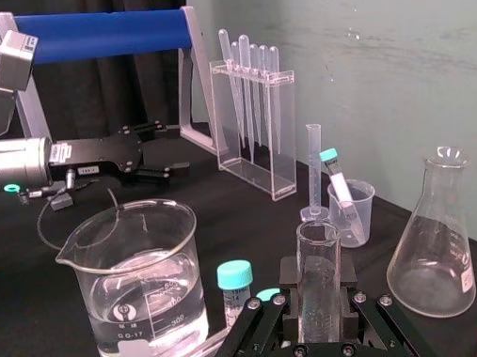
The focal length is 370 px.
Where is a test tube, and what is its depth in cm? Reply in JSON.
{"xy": [323, 324], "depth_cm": 14.7}
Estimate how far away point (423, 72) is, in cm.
74.1
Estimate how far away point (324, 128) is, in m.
1.016
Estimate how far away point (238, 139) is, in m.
0.667
